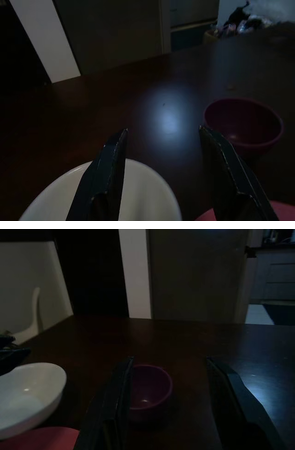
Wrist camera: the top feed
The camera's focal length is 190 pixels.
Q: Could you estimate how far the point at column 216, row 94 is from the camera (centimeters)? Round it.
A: The depth is 39 centimeters.
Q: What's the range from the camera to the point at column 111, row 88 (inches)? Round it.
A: 18 inches.
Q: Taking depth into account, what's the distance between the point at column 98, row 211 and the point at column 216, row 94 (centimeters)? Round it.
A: Around 37 centimeters.
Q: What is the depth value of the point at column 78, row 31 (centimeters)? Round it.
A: I'd estimate 77 centimeters.
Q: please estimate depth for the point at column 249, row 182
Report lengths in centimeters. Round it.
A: Close to 7 centimeters.
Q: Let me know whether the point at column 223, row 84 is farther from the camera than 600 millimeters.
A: no
